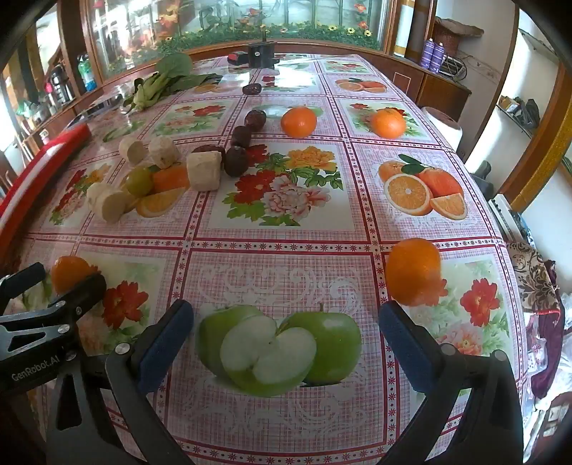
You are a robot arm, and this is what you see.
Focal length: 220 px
From where the picture was taken, the blurred orange seen at x=413, y=272 is about 0.10 m away.
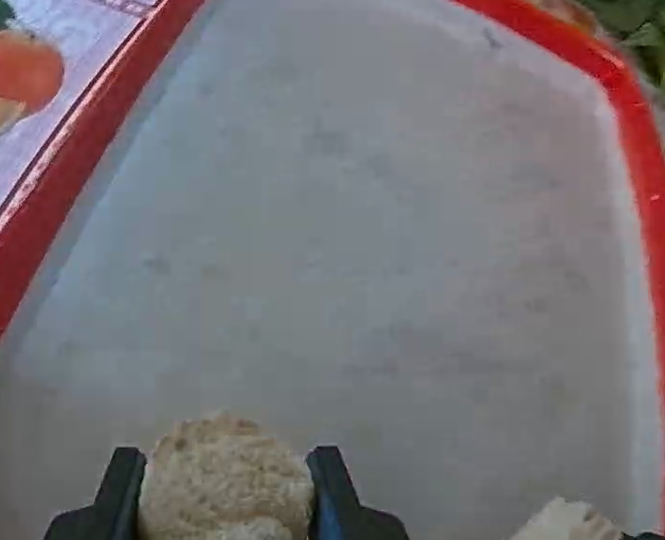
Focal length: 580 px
From where the picture was taken, point x=55, y=182 is about 0.13 m away.
